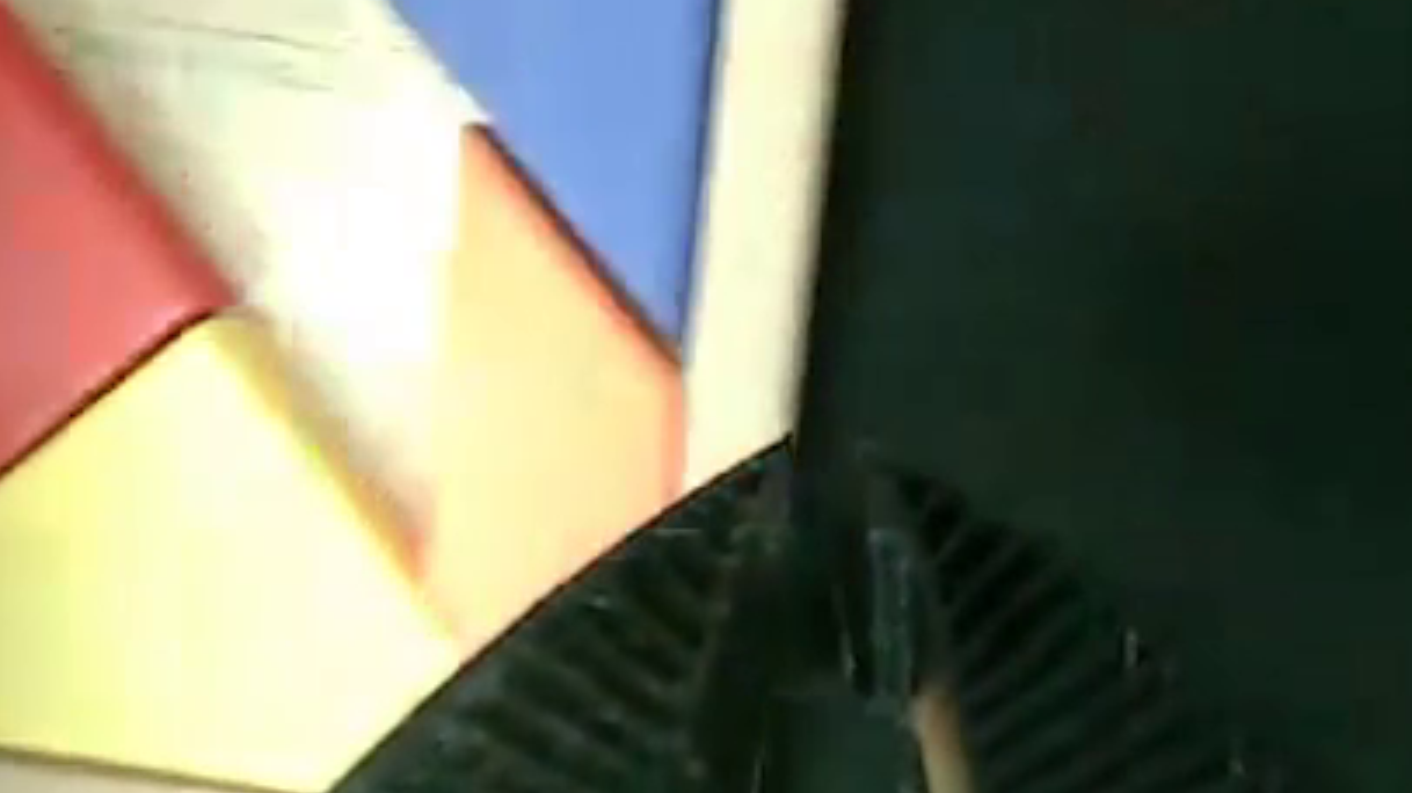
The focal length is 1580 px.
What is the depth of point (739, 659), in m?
0.112
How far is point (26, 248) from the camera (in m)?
0.167
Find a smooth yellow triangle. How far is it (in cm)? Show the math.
Location: (175, 593)
Edges: (12, 473), (263, 789)
Span in the image = √((263 - 12)² + (789 - 473)²) = 404 px
True span ≈ 4.4 cm
Depth = focal length · true span / span in the image = 1580 · 4.4 / 404 = 17.2 cm
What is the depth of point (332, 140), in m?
0.168
